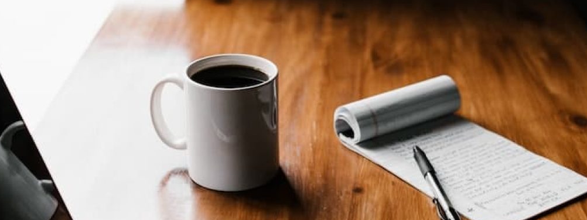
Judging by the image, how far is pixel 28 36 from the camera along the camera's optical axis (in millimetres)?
2090

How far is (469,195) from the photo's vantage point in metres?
0.82

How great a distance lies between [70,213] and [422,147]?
1.24 feet

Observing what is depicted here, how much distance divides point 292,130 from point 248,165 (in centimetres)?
15

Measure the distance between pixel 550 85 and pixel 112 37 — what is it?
0.64m

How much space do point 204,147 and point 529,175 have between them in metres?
0.33

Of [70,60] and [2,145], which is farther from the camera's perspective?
[70,60]

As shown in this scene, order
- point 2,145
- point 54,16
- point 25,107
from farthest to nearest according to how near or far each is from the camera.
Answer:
1. point 54,16
2. point 25,107
3. point 2,145

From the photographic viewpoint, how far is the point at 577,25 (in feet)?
4.34

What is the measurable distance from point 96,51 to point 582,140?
673mm

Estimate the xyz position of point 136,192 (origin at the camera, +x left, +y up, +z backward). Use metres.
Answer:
(0.16, -0.08, -0.84)

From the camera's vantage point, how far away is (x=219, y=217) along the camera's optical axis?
79 cm

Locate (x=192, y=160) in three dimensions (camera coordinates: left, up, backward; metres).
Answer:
(0.10, -0.05, -0.84)

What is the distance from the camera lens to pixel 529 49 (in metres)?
1.22

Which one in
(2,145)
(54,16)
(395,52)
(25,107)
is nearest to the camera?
(2,145)

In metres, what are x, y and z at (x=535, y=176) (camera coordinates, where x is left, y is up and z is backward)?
(-0.25, -0.07, -0.85)

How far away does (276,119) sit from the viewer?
32.7 inches

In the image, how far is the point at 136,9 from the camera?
1.40 m

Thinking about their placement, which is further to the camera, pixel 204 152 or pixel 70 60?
pixel 70 60

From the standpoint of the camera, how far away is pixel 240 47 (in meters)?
1.23

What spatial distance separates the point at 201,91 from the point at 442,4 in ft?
2.45

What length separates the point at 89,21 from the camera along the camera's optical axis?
2.13 meters

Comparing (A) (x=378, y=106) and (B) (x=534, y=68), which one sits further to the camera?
(B) (x=534, y=68)
